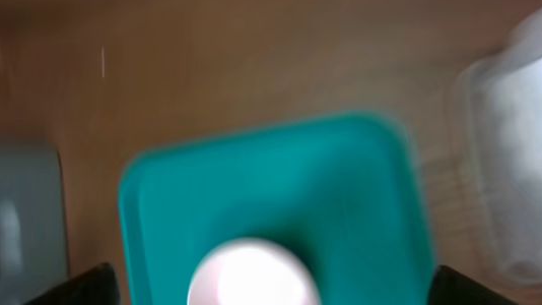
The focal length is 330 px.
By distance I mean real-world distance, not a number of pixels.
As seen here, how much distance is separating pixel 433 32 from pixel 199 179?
0.26 metres

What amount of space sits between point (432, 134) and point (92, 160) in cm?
35.3

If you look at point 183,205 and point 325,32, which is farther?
point 183,205

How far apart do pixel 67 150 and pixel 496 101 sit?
437mm

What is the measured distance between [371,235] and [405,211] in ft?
0.12

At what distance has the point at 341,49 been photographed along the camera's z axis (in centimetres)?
31.1

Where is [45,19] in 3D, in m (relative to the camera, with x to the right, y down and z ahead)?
(-0.266, -0.156, 0.389)

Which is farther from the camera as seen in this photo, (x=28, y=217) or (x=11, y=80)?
(x=11, y=80)

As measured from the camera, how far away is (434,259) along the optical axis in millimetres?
284

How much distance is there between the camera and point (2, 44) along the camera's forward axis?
0.40 metres

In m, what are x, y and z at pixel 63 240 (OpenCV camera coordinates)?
(-0.241, 0.102, 0.378)

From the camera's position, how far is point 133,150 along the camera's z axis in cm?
35.8

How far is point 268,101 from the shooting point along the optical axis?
32.4cm

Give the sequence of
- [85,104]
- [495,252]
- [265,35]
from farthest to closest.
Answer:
1. [85,104]
2. [265,35]
3. [495,252]

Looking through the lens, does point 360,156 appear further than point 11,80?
No

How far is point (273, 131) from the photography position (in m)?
0.32

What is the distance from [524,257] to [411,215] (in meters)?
0.09

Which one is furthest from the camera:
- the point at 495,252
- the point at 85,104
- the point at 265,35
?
the point at 85,104

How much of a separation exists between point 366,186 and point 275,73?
0.454 ft

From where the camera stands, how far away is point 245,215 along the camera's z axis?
324 mm

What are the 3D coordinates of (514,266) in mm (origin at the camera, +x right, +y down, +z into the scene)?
(204, 96, 270)

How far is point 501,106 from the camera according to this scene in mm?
271

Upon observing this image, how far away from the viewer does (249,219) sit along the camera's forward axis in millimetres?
323
